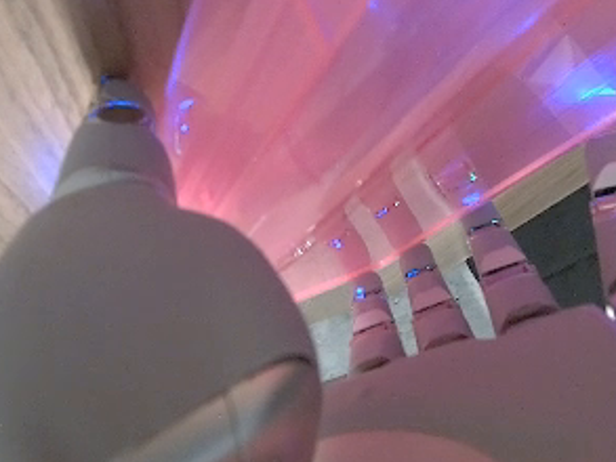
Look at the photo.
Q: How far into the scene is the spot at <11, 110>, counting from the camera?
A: About 10.5 centimetres from the camera.
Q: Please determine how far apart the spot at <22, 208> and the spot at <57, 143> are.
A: It comes to 3.3 centimetres.
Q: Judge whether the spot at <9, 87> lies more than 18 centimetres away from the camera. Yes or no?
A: no
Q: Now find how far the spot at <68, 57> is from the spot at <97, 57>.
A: roughly 0.5 centimetres
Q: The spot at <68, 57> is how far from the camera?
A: The depth is 9.7 centimetres.
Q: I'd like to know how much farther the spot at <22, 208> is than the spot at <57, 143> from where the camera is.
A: Close to 2.1 centimetres.
